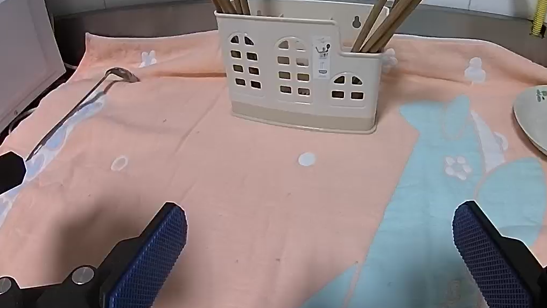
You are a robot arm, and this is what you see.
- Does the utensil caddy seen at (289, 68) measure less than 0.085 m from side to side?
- no
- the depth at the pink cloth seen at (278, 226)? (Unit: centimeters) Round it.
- approximately 29 cm
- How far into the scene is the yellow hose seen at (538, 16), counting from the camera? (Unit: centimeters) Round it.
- approximately 42 cm
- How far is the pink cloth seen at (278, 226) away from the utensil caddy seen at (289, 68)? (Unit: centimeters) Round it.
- approximately 17 cm
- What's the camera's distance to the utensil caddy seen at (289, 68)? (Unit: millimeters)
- approximately 368 mm
